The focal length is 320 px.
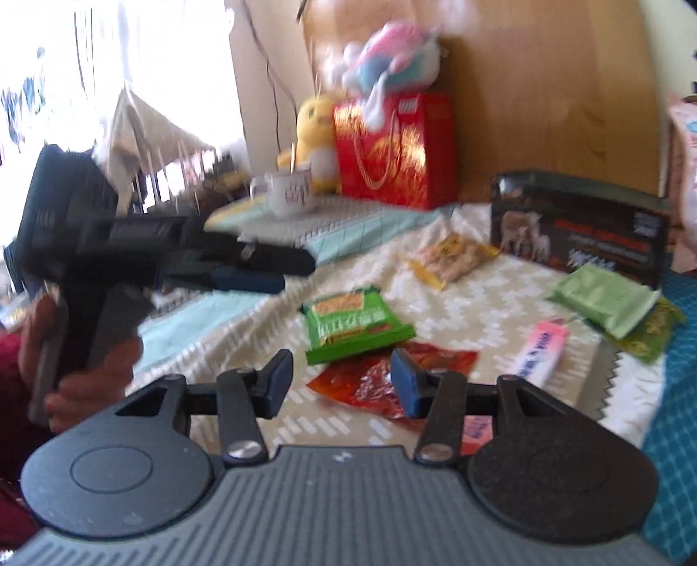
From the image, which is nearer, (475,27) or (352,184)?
(475,27)

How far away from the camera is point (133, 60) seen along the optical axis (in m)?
1.334

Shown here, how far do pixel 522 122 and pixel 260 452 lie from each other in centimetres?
54.4

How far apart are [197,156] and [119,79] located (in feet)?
4.784

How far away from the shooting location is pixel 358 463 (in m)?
0.053

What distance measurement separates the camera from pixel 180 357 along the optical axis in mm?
242

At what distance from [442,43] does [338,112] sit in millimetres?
240

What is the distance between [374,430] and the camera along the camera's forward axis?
159mm

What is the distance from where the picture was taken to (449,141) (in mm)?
500

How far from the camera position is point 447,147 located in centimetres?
49.8

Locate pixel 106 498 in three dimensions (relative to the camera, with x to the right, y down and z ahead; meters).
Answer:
(-0.039, 0.037, 0.034)

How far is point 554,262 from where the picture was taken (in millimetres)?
273

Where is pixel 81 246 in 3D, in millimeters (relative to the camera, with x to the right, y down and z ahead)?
(-133, -17, 128)

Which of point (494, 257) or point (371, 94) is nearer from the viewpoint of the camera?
point (494, 257)

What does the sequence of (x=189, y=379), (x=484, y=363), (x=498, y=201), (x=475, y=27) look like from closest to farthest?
(x=484, y=363) < (x=189, y=379) < (x=498, y=201) < (x=475, y=27)

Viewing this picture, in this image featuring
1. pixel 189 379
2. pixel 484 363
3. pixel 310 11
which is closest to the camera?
pixel 484 363

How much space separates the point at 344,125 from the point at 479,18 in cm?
32.7

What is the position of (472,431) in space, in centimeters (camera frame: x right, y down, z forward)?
(6.1, 7.0, 12.7)

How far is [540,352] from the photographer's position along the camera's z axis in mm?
155

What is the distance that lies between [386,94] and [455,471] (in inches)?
20.34

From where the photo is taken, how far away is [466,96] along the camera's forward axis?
0.461 metres

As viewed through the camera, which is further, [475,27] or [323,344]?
[475,27]

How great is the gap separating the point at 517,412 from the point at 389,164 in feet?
1.688
